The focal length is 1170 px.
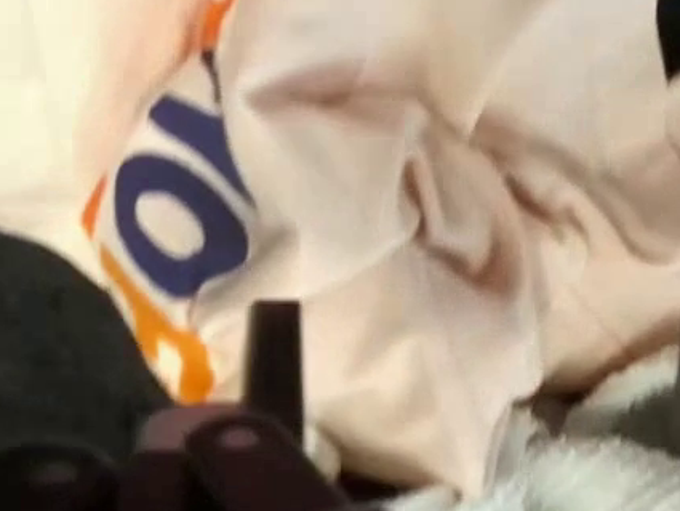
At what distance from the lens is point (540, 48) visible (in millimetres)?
288

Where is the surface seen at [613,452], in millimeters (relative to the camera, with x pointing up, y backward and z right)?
(-52, -317, 72)

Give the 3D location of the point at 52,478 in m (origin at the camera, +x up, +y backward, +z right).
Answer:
(-0.022, -0.114, -0.028)

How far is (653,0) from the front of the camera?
0.30 m

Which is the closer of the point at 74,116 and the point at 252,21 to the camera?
the point at 252,21

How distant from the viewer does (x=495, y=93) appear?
0.953ft

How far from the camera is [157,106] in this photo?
10.85 inches

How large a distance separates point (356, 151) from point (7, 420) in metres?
0.20

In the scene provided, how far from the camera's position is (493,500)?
28.3cm

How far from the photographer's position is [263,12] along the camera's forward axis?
25.8 centimetres

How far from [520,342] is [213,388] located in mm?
73

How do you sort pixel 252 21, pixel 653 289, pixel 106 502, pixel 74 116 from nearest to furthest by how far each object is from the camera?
pixel 106 502, pixel 252 21, pixel 74 116, pixel 653 289

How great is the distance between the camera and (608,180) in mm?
315

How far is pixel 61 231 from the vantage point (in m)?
0.34

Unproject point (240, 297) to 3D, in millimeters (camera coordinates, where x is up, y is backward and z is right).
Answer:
(-9, -261, -22)

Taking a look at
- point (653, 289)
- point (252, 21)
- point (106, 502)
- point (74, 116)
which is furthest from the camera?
point (653, 289)

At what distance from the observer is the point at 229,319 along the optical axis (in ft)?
0.86

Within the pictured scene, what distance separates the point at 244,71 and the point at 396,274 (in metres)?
0.06

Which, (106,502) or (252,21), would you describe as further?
(252,21)

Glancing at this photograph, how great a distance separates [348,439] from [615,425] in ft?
0.30

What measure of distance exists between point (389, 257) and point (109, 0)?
0.311 ft

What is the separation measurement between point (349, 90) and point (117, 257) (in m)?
0.07
